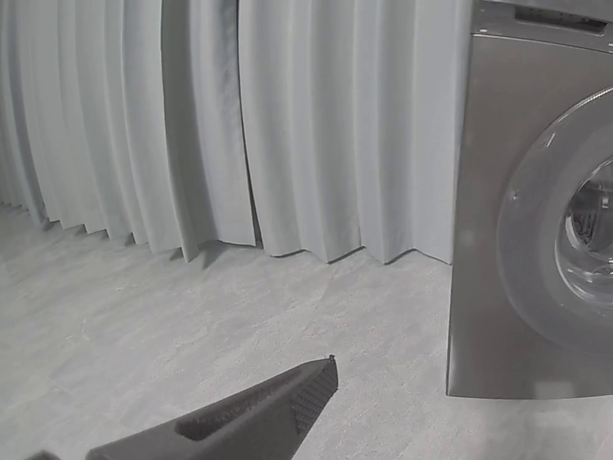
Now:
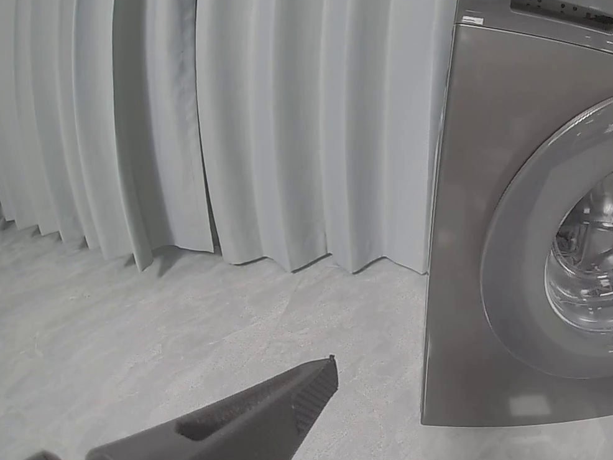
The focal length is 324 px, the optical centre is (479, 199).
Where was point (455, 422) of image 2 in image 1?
[478, 395]
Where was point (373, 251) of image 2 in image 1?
[403, 243]
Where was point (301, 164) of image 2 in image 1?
[337, 162]
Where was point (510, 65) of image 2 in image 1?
[517, 67]
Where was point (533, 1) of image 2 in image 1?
[534, 12]
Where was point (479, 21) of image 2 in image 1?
[489, 31]
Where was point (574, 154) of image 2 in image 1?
[574, 140]
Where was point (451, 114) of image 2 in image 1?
[469, 109]
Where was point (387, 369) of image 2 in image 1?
[416, 348]
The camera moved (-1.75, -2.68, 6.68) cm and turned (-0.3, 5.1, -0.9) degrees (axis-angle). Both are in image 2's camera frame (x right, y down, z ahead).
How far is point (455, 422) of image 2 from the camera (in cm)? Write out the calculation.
In image 1: (478, 395)
Lens distortion: too large to triangulate
Depth ≈ 57.5 cm
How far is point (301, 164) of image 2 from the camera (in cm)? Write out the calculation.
In image 1: (337, 162)
Lens distortion: too large to triangulate
Depth ≈ 86.7 cm
